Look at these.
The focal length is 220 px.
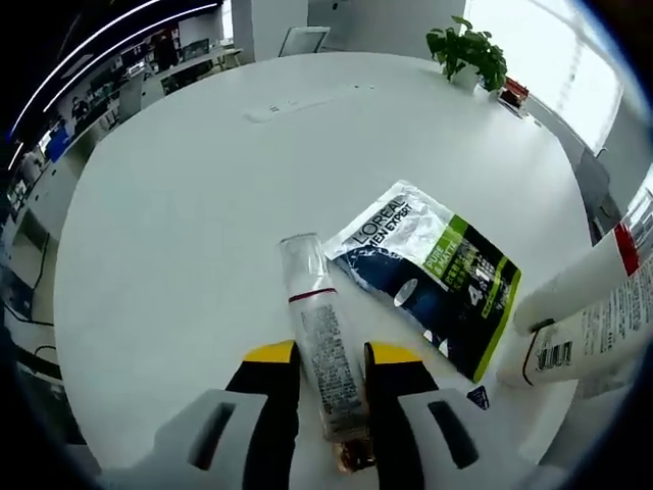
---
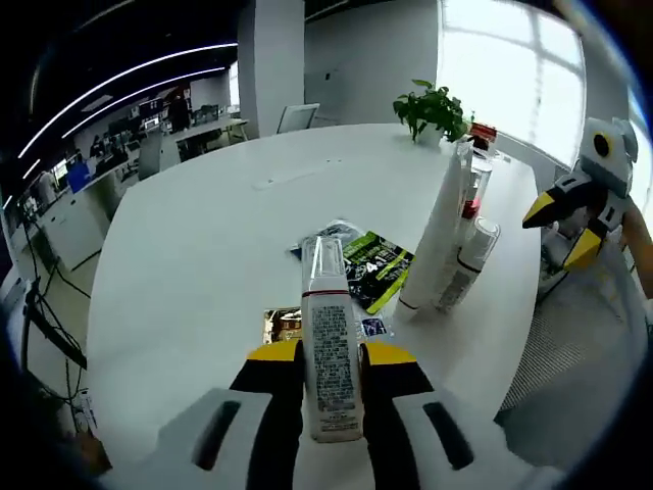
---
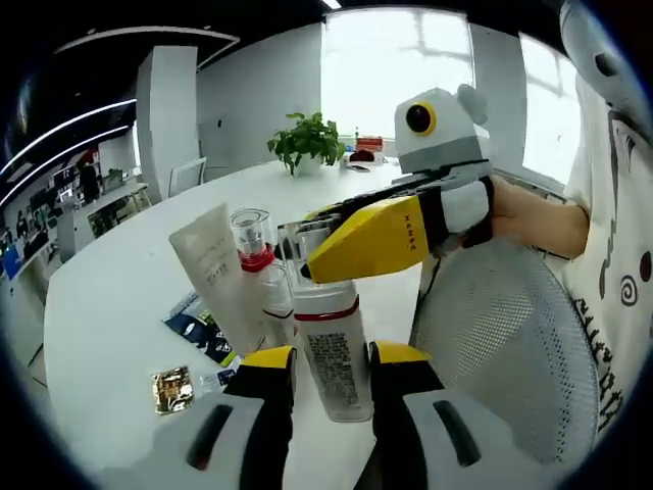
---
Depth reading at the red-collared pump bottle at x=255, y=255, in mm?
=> 194 millimetres
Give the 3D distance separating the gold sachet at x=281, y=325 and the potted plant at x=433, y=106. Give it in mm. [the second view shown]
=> 1022 millimetres
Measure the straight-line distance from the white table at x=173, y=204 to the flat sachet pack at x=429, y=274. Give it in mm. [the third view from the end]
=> 244 millimetres
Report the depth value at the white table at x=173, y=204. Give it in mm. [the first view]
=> 176 millimetres
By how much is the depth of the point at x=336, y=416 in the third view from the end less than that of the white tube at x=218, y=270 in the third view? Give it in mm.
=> 68 millimetres
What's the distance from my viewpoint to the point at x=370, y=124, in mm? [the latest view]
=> 2154 millimetres
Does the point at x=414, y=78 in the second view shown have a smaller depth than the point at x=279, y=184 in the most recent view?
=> no
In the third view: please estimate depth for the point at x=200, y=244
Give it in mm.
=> 135 millimetres
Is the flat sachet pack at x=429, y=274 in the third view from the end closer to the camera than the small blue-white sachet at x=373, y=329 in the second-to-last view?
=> yes
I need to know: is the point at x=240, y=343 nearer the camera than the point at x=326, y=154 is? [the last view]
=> yes
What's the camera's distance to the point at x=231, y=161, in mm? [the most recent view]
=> 2920 millimetres
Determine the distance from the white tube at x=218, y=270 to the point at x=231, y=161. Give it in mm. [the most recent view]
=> 3395 millimetres
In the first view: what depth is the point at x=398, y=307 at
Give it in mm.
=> 135 millimetres
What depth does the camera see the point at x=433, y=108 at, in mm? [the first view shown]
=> 341 millimetres
